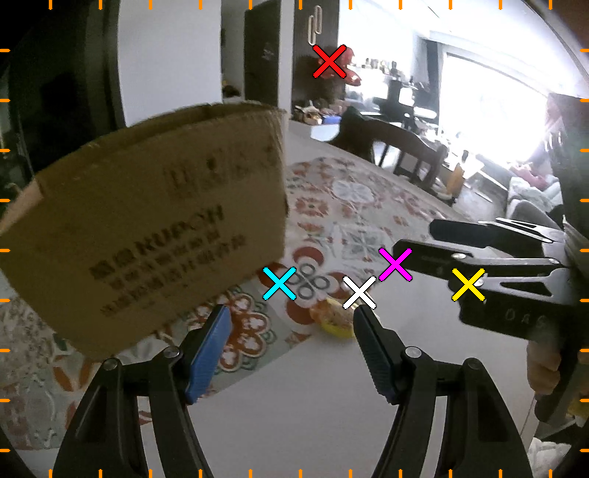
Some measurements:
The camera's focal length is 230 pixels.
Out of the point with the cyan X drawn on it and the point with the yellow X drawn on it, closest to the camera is the point with the yellow X drawn on it.
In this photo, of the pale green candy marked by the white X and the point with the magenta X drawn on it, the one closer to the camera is the pale green candy marked by the white X.
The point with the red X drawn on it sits 1.871 m from the camera.
